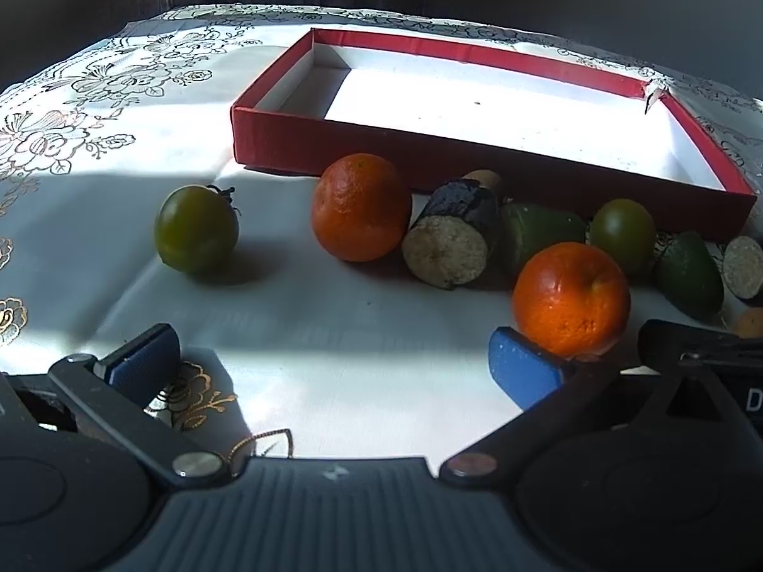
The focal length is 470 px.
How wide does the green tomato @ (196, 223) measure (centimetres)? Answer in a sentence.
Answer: The width across the green tomato @ (196, 223) works out to 3.3 centimetres.
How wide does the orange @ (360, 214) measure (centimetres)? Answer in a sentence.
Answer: The width across the orange @ (360, 214) works out to 3.8 centimetres.
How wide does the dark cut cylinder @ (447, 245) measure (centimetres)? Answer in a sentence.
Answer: The width across the dark cut cylinder @ (447, 245) works out to 3.0 centimetres.
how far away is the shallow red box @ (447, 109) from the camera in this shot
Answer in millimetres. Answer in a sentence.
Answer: Looking through the camera, the shallow red box @ (447, 109) is about 323 millimetres away.
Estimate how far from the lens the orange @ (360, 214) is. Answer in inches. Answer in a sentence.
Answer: The orange @ (360, 214) sits 6.8 inches from the camera.
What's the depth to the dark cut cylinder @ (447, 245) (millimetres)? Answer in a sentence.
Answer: The dark cut cylinder @ (447, 245) has a depth from the camera of 173 millimetres.
